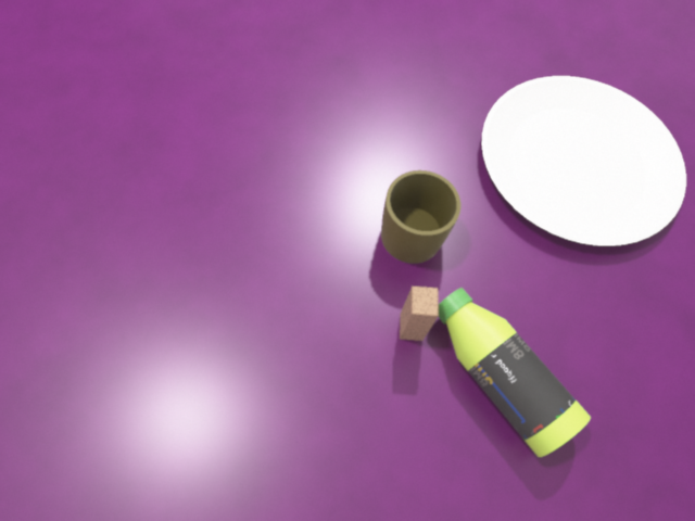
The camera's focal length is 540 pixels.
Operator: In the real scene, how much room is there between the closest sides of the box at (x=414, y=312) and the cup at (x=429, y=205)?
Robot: 4.5 cm.
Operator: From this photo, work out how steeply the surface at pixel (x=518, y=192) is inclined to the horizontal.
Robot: 24 degrees.
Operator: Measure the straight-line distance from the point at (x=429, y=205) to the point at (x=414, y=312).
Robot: 12.8 cm.
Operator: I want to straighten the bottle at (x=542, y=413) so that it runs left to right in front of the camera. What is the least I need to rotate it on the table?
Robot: 54 degrees.
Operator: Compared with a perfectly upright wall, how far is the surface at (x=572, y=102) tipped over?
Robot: 66 degrees.
